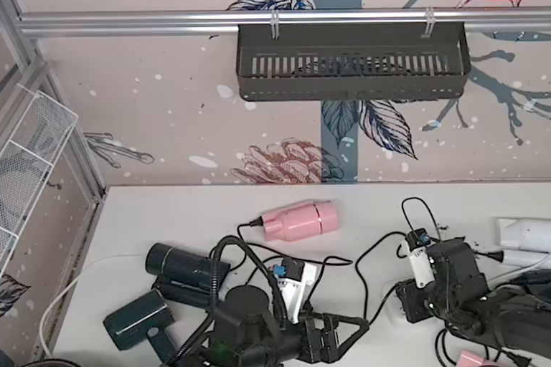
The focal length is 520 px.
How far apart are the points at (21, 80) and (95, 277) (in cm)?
39.7
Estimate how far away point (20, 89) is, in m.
0.906
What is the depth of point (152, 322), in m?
0.944
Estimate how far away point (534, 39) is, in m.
0.998
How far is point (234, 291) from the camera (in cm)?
67.7
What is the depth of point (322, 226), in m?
1.100
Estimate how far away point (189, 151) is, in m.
1.206
